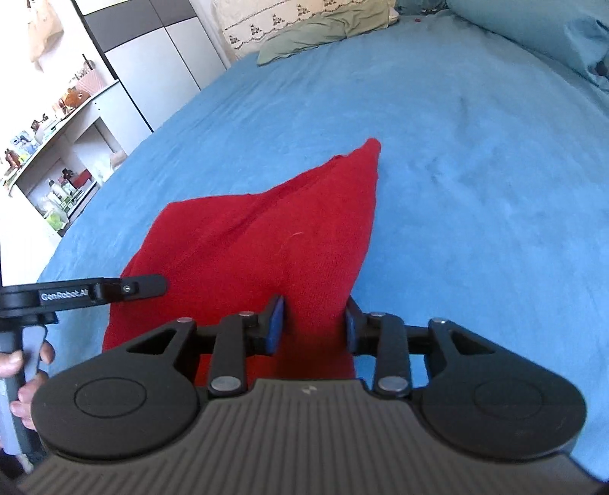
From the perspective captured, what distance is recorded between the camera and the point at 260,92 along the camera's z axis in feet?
2.327

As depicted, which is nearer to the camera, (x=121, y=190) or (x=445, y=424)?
(x=445, y=424)

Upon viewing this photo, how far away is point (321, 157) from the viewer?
0.329 metres

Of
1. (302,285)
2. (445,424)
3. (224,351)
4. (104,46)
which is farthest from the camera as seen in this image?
(104,46)

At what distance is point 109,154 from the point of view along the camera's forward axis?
1163 mm

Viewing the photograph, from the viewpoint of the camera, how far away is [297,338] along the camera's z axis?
0.413ft

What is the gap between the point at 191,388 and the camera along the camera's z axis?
53 mm

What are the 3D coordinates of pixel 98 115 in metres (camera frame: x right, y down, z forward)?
(-0.852, -0.493, 0.815)

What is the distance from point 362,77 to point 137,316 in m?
0.546

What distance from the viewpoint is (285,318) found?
0.133 meters

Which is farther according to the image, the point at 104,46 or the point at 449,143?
the point at 104,46

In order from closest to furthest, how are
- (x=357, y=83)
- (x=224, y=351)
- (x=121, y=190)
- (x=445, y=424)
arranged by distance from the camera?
(x=445, y=424)
(x=224, y=351)
(x=357, y=83)
(x=121, y=190)

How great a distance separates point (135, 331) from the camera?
0.173 metres

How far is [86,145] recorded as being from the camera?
1.030 meters

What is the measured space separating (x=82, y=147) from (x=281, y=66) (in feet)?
3.431

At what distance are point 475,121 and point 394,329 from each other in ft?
0.961

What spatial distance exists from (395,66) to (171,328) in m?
0.591

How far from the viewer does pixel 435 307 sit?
6.42 inches

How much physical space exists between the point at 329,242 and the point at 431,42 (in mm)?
687

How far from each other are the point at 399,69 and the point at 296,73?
1.206 feet

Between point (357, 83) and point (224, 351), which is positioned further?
point (357, 83)

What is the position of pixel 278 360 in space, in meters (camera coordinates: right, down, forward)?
(-0.015, 0.057, 0.124)

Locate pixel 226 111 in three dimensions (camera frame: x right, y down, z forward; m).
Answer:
(-0.230, -0.349, 0.697)
